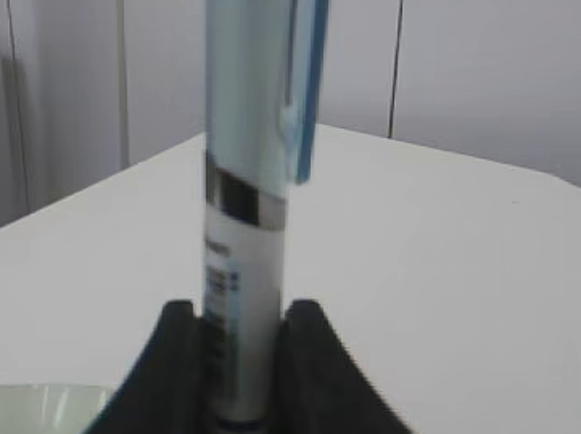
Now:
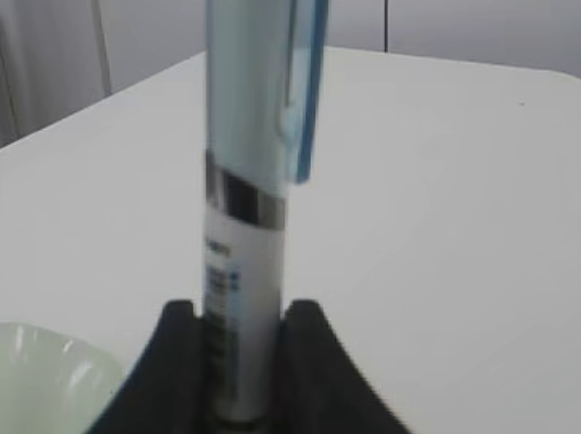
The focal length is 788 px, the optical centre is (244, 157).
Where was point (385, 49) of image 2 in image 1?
[389, 135]
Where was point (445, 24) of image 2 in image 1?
[446, 118]
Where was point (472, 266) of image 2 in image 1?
[474, 354]
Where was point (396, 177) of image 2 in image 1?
[405, 265]
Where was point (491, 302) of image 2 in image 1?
[491, 390]
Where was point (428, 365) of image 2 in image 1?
out of view
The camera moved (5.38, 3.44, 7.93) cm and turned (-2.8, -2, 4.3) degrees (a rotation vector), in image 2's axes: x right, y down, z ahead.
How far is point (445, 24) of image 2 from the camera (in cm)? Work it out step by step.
In image 1: (446, 118)
Lens distortion: small
With the camera's turn undone = (446, 118) rotated by (2.8, 2, -4.3) degrees = (471, 62)
Parallax in y = 62 - 24 = 38 px
Pixels from centre = 62 - 157 = -95 px
Depth = (focal length * move down - pixels from centre * move ahead) / parallax = (788 * 3.44 - (-95) * 7.93) / 38 = (2710.72 - (-753.35)) / 38 = 3464.07 / 38 = 91.2 cm
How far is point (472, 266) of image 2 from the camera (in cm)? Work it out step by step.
In image 1: (474, 354)
Lens distortion: small
With the camera's turn undone = (474, 354) rotated by (2.8, 2, -4.3) degrees = (514, 297)
Parallax in x = 514 - 472 = 42 px
Pixels from centre = 514 - 244 = 270 px
Depth = (focal length * move right - pixels from centre * move ahead) / parallax = (788 * 5.38 - 270 * 7.93) / 42 = (4239.44 - 2141.1) / 42 = 2098.34 / 42 = 50.0 cm
